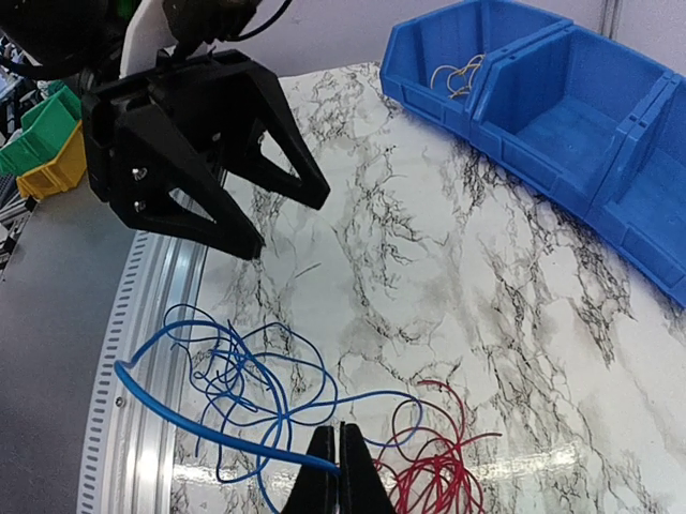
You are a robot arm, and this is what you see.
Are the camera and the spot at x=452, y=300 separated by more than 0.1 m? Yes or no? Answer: yes
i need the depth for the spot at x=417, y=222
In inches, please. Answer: 14.4 in
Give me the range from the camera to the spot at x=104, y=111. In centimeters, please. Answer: 13.2 cm
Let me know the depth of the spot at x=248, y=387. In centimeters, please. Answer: 30.5 cm
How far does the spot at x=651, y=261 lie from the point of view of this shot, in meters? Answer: 0.242 m
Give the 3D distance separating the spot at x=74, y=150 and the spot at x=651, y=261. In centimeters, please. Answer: 87.2 cm
